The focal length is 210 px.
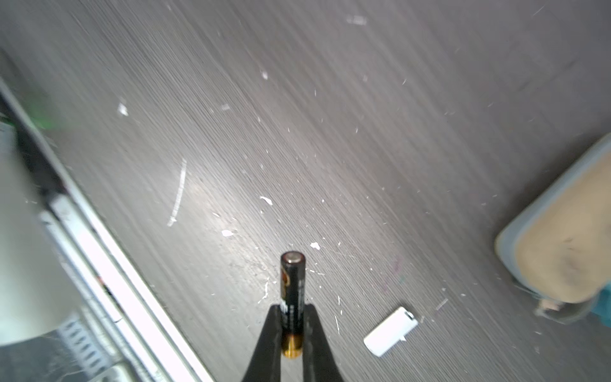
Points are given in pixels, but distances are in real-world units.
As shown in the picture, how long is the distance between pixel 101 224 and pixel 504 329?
1.605ft

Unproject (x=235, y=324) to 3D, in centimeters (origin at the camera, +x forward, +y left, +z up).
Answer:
(26.0, 6.8, -15.0)

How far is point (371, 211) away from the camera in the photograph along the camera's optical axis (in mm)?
245

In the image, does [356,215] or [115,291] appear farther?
[115,291]

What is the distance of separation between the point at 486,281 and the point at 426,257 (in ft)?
0.226

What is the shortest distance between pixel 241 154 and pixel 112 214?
7.05 inches

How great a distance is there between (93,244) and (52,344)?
0.441ft

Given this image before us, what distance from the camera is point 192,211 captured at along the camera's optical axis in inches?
10.26

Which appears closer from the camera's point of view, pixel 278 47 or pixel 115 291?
pixel 278 47

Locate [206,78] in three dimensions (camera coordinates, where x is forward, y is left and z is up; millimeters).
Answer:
(254, 102, 127)

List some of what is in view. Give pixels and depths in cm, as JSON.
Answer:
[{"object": "desk", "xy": [330, 132], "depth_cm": 24.5}]

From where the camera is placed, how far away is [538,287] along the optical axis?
198 mm

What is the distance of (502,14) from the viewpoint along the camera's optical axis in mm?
228

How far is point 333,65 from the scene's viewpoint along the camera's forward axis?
0.243m

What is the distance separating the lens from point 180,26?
0.834 feet

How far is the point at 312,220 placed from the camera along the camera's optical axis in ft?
0.820

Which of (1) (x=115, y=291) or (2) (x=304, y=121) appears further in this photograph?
(1) (x=115, y=291)

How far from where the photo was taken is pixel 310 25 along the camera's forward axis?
0.243 meters
